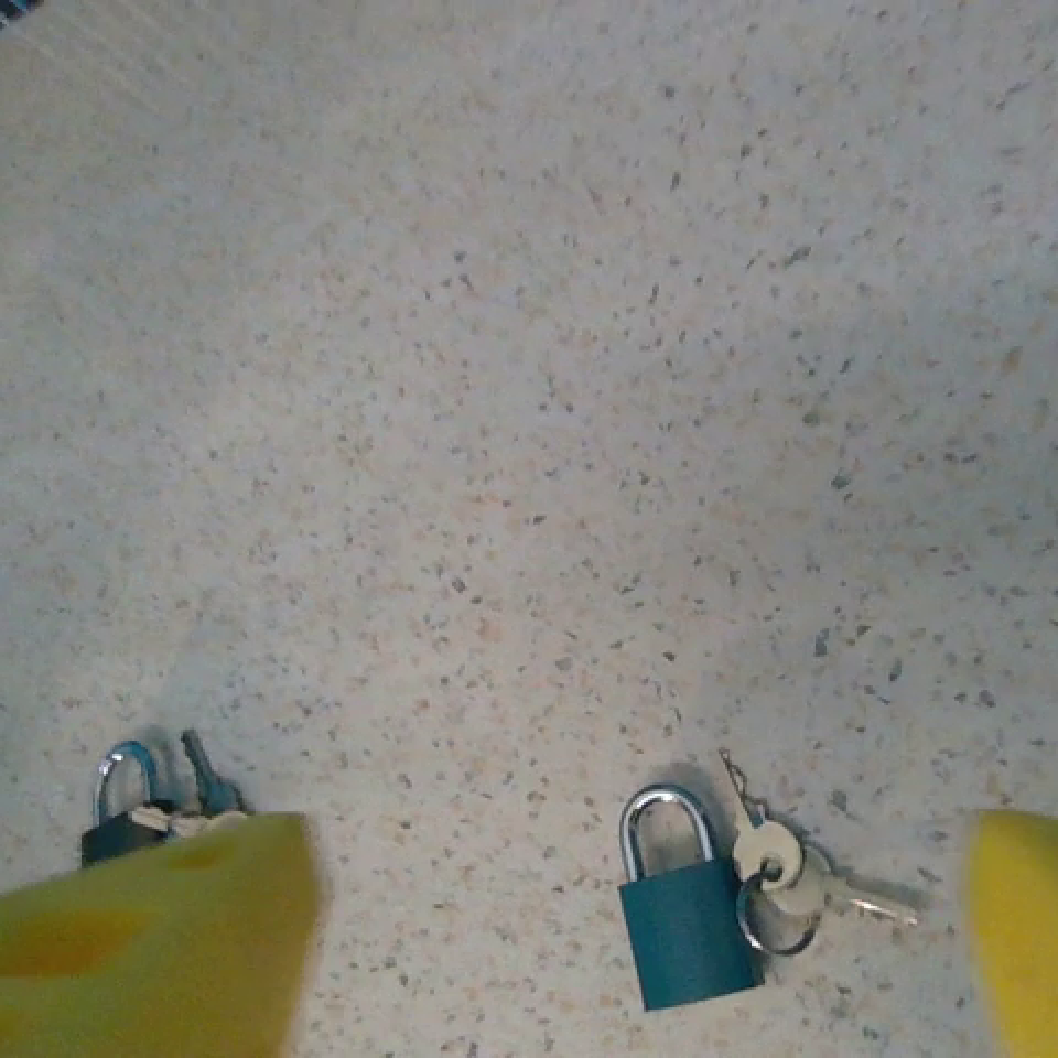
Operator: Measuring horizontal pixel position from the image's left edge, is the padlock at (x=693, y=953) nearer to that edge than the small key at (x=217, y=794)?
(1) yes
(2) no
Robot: 2
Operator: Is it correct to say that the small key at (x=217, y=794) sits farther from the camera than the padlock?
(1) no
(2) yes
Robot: 2
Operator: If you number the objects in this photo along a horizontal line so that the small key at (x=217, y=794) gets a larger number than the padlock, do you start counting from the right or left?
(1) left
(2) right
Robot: 2
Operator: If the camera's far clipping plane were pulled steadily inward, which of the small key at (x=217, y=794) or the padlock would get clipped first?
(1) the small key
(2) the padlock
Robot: 1
